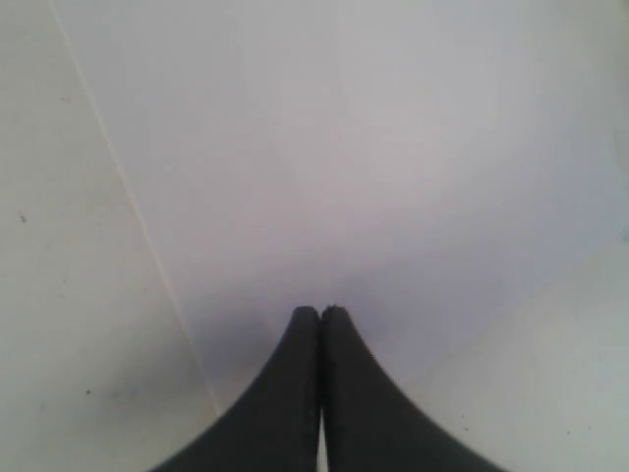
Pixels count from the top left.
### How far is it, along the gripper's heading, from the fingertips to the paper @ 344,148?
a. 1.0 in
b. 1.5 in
b.

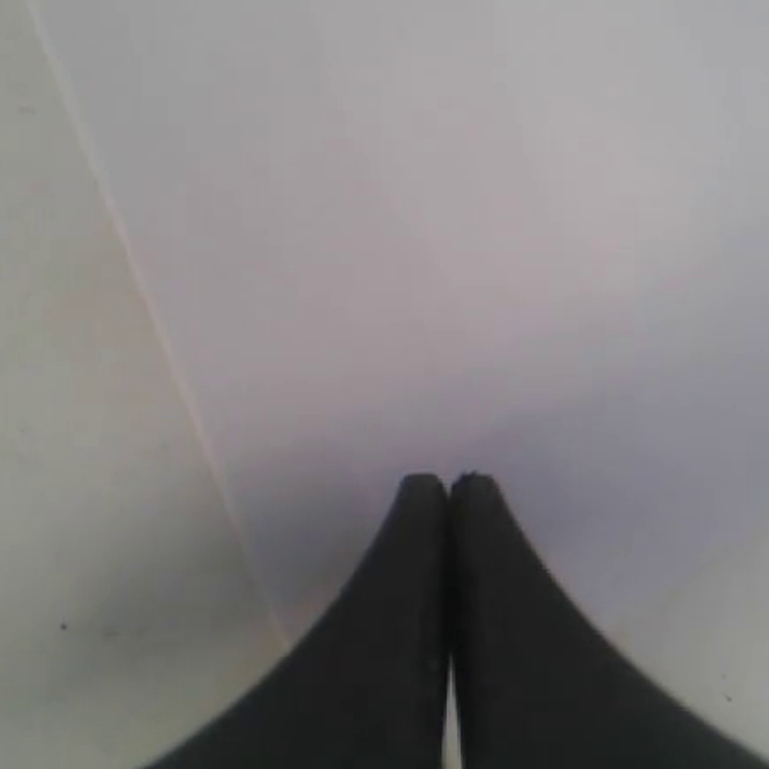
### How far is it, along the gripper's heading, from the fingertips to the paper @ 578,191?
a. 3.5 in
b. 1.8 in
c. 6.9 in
b.

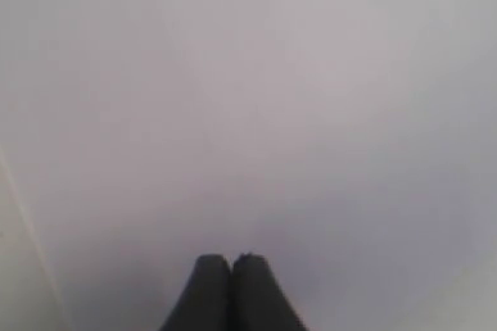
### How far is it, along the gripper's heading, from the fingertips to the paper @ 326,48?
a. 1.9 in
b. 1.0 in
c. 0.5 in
a.

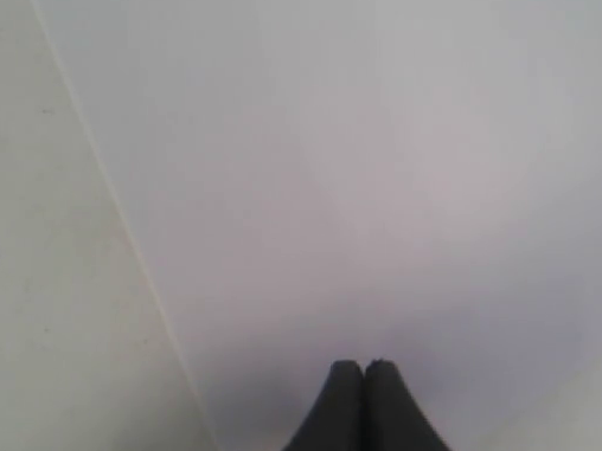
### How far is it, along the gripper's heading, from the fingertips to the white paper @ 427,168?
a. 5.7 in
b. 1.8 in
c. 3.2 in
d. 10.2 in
b.

